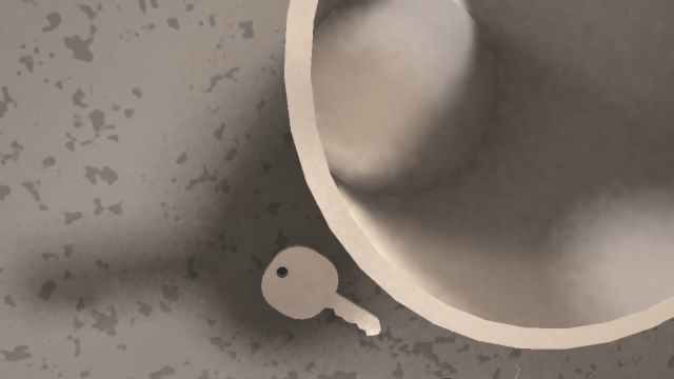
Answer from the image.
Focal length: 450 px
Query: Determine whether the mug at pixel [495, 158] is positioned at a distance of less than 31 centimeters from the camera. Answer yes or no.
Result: yes
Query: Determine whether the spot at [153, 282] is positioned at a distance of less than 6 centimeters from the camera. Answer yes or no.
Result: no
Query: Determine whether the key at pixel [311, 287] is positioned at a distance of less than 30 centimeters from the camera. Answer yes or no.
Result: yes
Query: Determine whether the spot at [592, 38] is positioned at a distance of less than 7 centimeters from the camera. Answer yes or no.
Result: no
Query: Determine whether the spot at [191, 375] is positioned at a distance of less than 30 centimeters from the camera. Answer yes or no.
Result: yes
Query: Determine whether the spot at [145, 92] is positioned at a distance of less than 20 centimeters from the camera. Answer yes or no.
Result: yes
